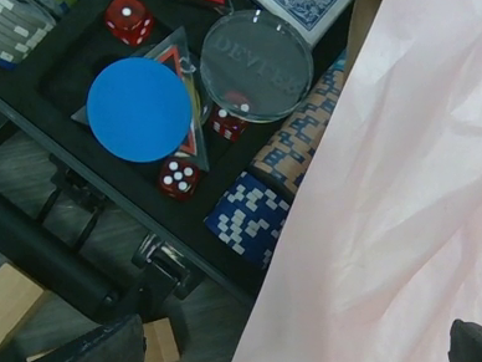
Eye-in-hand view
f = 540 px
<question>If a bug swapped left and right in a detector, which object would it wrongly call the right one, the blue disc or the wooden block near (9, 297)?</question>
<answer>the wooden block</answer>
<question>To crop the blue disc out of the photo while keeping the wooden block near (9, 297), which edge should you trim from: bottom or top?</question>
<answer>top</answer>
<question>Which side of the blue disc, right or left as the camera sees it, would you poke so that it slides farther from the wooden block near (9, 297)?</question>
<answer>left</answer>
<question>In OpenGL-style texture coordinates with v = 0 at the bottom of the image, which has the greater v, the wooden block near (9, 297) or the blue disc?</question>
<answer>the blue disc</answer>
